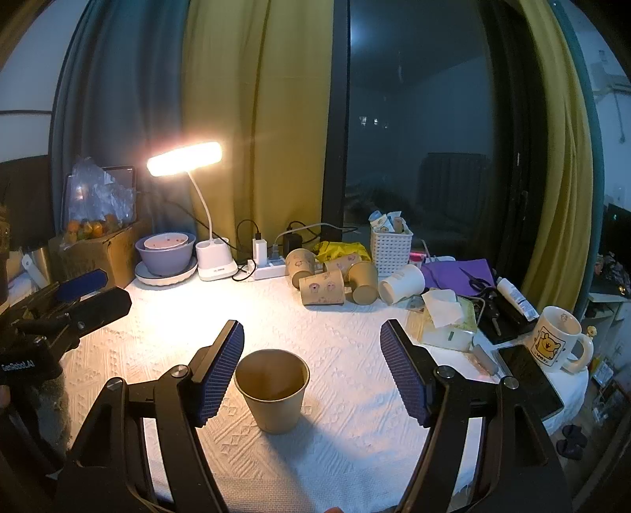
Please report the distance between the lens and point (496, 153). Answer in a sentence.
Answer:
By my estimate, point (496, 153) is 0.791 meters from the camera.
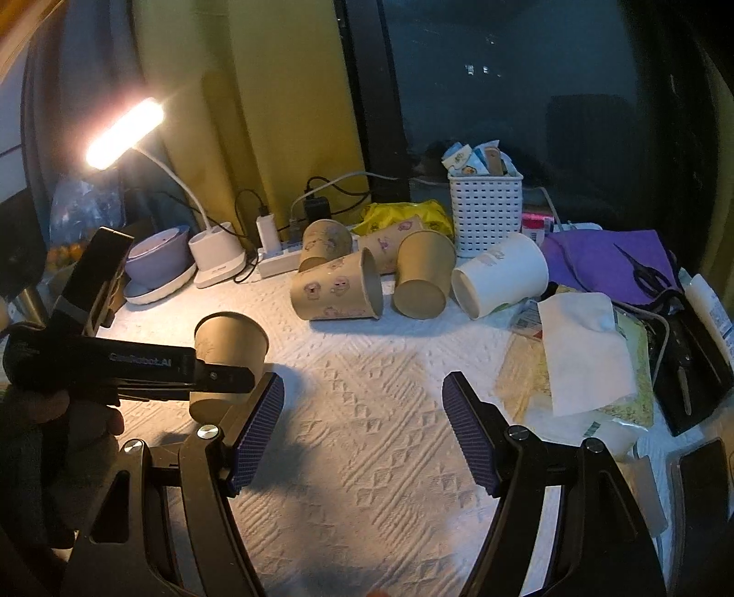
Please report the distance between the lens and point (406, 163). Answer in a sentence.
Answer:
By my estimate, point (406, 163) is 0.441 meters from the camera.
